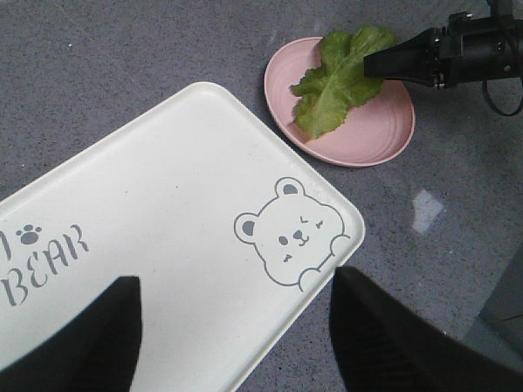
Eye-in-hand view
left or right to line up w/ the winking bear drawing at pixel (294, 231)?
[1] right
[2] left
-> 1
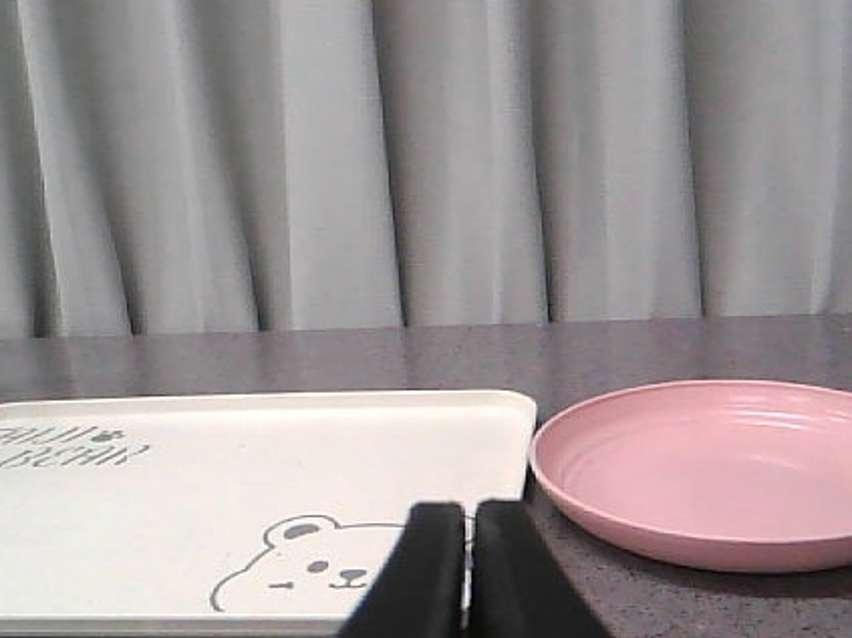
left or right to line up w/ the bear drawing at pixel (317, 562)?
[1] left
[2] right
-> 1
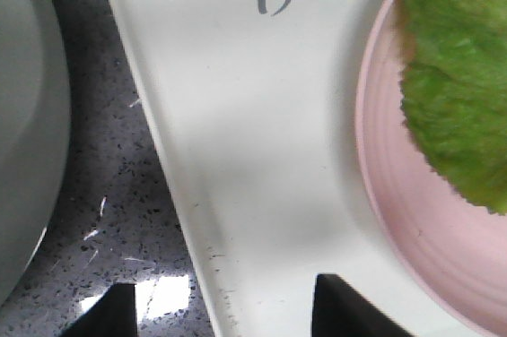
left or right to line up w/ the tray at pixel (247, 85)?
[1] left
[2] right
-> 2
